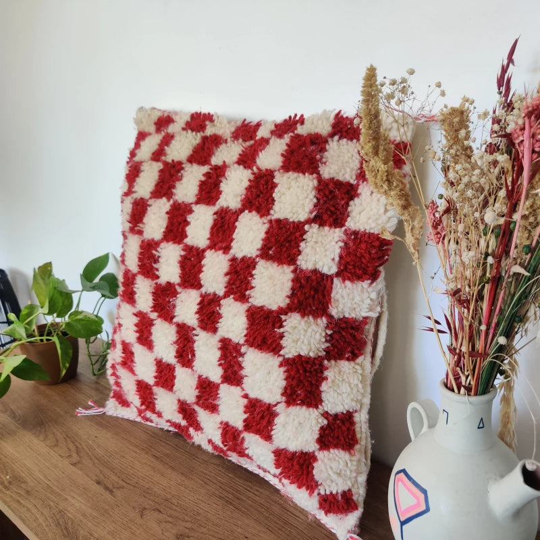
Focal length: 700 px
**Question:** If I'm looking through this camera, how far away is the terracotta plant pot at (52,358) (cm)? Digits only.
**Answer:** 112.0

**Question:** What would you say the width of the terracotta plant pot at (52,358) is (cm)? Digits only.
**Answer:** 9.5

